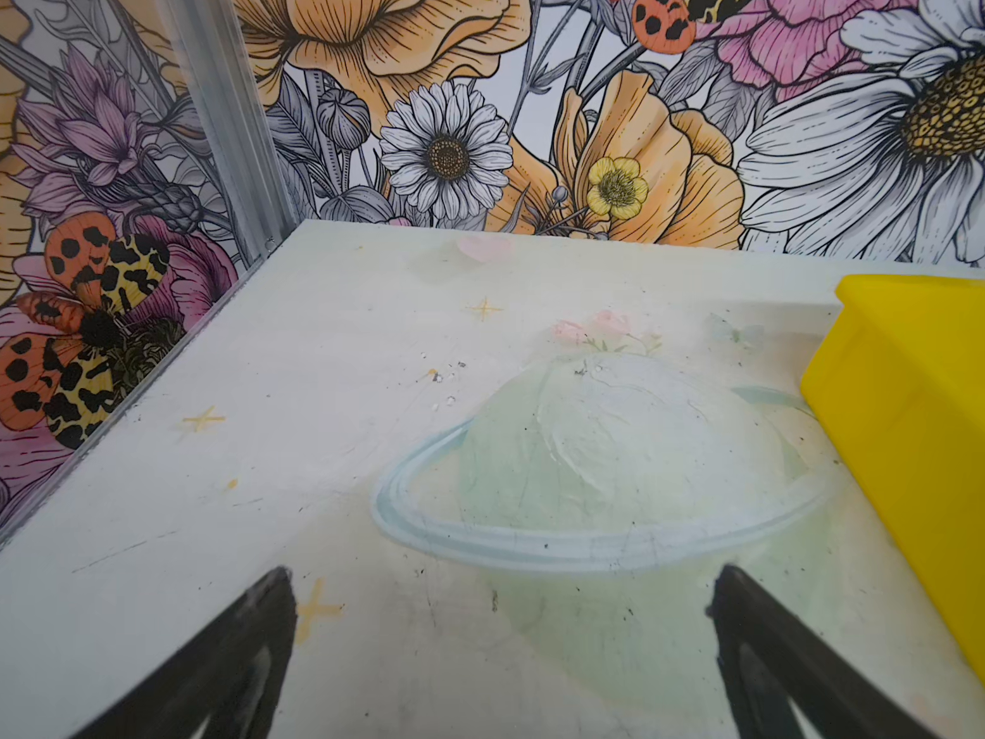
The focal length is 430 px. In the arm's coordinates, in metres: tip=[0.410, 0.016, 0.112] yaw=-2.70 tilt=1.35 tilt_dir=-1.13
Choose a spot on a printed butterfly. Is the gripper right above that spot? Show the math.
Printed butterfly: pixel (50, 375)
Where the gripper would land: (498, 724)
Offset right in the picture ~ -0.284 m
Offset up in the picture ~ 0.162 m
Picture right, in the arm's axes = (cos(yaw), sin(yaw)) = (cos(-2.70), sin(-2.70)) = (-0.904, -0.427)
Picture up, in the arm's axes = (-sin(yaw), cos(yaw)) = (0.427, -0.904)
Move = offset right * picture right + offset up * picture up = -0.284 * (-0.904, -0.427) + 0.162 * (0.427, -0.904) = (0.326, -0.025) m
Target = tip + move = (0.410, 0.016) + (0.326, -0.025) = (0.736, -0.009) m
Distance to move = sqrt(0.326**2 + (-0.025)**2) = 0.327 m
Lined up (within 0.02 m)? 0.327 >= 0.02, so no
